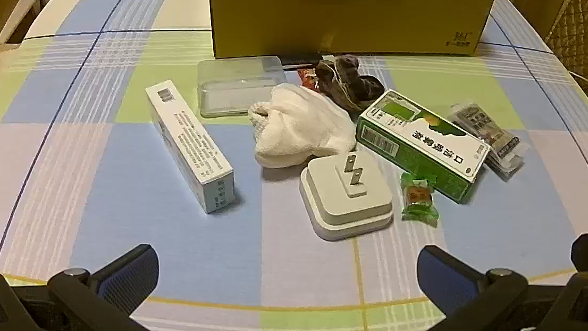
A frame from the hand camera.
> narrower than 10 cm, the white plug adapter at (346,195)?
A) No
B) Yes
B
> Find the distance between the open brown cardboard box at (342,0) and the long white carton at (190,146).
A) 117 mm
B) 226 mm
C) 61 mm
B
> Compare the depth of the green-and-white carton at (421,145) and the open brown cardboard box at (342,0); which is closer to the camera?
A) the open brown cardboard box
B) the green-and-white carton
B
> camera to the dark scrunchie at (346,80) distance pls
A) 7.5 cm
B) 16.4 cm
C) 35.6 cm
C
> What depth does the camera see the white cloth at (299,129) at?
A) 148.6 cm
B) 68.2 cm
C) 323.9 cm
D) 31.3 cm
D
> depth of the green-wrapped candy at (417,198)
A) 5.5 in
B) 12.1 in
B
